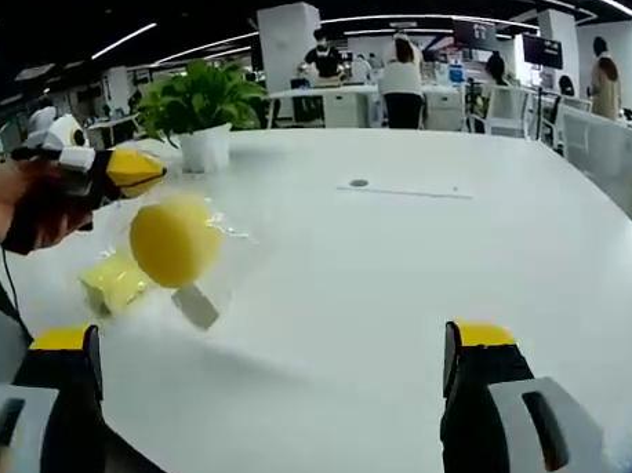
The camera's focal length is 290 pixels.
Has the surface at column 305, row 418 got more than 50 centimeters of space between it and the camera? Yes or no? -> No.
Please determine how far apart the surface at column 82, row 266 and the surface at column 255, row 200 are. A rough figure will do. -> Measured in 3D, the distance from the surface at column 82, row 266 to the surface at column 255, row 200 is 38 centimeters.
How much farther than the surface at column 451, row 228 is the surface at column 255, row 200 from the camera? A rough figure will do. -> Compared with the surface at column 451, row 228, the surface at column 255, row 200 is farther from the lens by 14 centimeters.
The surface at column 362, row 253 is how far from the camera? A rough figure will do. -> The depth at the surface at column 362, row 253 is 41 centimeters.
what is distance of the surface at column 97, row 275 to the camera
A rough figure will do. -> The camera's distance to the surface at column 97, row 275 comes out to 32 centimeters.
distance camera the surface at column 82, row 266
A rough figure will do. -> The image puts the surface at column 82, row 266 at a depth of 40 centimeters.
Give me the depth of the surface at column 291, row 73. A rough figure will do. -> In camera coordinates, the surface at column 291, row 73 has a depth of 500 centimeters.
